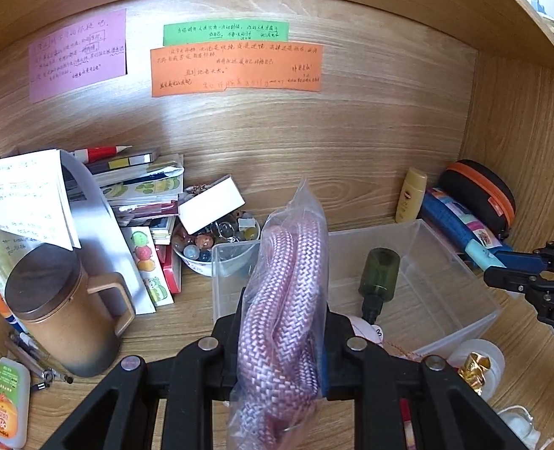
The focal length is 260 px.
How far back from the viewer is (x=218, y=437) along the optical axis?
0.530ft

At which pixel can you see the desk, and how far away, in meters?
(182, 319), 0.266 meters

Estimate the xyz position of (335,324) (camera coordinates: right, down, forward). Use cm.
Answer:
(2.2, 3.7, 9.0)

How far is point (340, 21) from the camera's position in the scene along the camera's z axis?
251 mm

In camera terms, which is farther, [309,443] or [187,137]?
[187,137]

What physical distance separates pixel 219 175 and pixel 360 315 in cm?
24.8

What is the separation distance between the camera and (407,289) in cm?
30.4

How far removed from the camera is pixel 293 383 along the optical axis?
69 millimetres

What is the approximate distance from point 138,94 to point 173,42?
0.073 meters

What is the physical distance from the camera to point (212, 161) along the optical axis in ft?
1.060

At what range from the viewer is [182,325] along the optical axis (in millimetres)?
260

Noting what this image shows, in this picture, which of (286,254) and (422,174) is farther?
(422,174)

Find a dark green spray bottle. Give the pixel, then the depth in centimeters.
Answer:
(378, 276), 26.4 centimeters

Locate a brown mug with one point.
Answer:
(60, 314)

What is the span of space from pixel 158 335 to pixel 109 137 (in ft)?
0.800

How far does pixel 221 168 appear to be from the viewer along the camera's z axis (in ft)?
1.087

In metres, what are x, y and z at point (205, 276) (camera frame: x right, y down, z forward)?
(-0.092, 0.066, 0.324)

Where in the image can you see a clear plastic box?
(452, 294)

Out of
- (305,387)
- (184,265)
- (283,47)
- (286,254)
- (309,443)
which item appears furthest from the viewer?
(184,265)

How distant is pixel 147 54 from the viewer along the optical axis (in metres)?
0.224

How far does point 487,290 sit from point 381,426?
0.243 m
